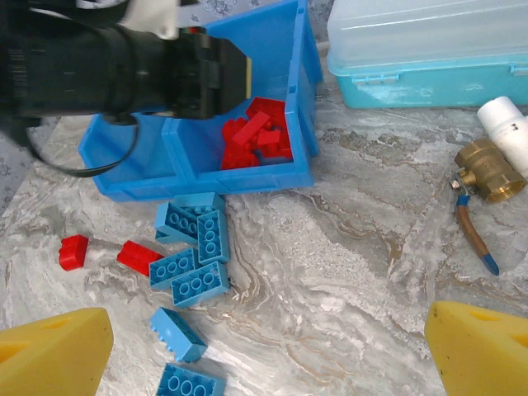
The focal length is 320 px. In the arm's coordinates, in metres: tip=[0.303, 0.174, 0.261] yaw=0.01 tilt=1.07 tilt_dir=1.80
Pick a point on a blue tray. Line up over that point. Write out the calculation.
Blue tray: pixel (206, 183)
Where the gripper would land: (370, 378)
Gap right in the image ≈ -0.151 m
Gap up in the image ≈ 0.214 m
Image right, in the arm's axes = (cos(yaw), sin(yaw)) = (cos(0.01), sin(0.01)) = (1.000, 0.010)
Image up, in the arm's axes = (-sin(yaw), cos(yaw)) = (-0.010, 1.000)
Move = gap right × image right + gap up × image up = -0.151 × (1.000, 0.010) + 0.214 × (-0.010, 1.000) = (-0.153, 0.212) m
Target = tip + move = (0.303, 0.174) + (-0.153, 0.212) = (0.150, 0.386) m
Length of the move = √((-0.153)² + 0.212²) = 0.261 m
Lined up to begin with (within 0.02 m)? 0.261 ≥ 0.02, so no
